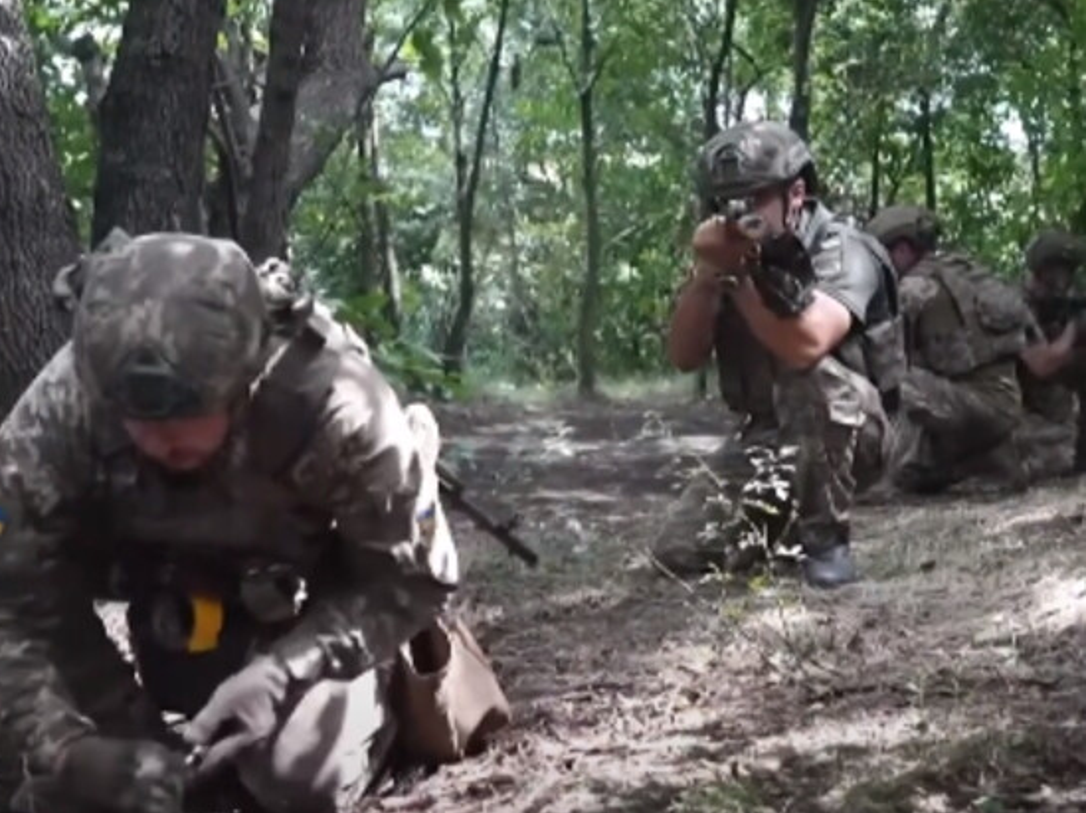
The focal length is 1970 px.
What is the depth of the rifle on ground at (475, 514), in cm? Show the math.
Edge pixels: (437, 477), (537, 555)
Real size ≈ 32.9 cm
Size in the image = sqrt((537 - 437)^2 + (555 - 477)^2) = 127 px
Distance from the camera = focal length * real size / size in the image = 1970 * 32.9 / 127 = 510.3 cm
